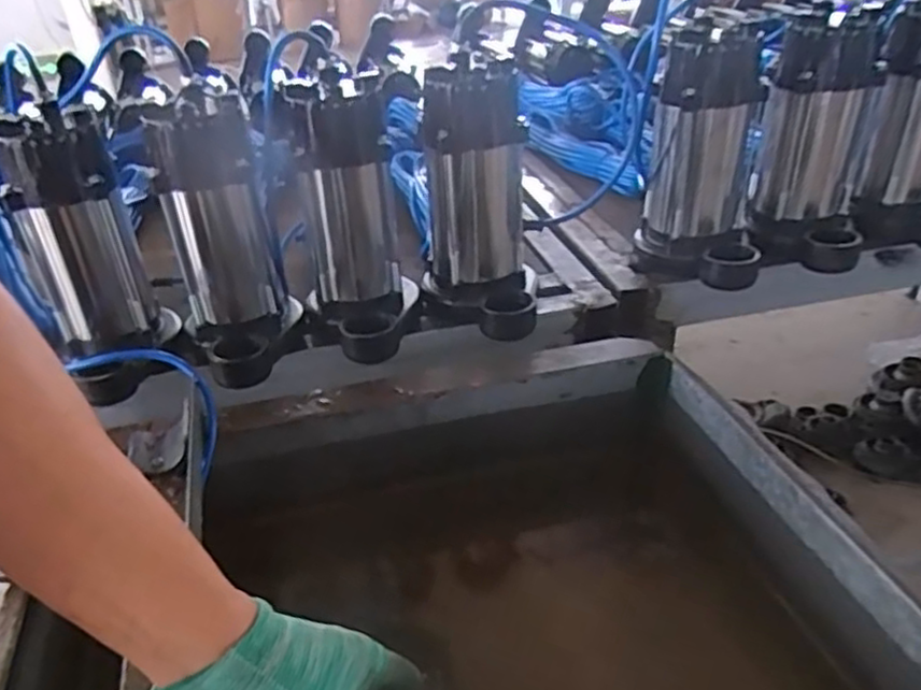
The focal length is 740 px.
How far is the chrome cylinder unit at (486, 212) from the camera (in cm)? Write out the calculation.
Edge pixels: (465, 51), (482, 333)
Physical size ≈ 27.6 cm
Size in the image = √((482 - 465)² + (333 - 51)²) = 283 px
Distance = focal length · physical size / size in the image = 740 · 27.6 / 283 = 72.2 cm
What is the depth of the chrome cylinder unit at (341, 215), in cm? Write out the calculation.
Edge pixels: (320, 70), (376, 362)
Physical size ≈ 28.7 cm
Size in the image = √((376 - 320)² + (362 - 70)²) = 297 px
Distance = focal length · physical size / size in the image = 740 · 28.7 / 297 = 71.5 cm
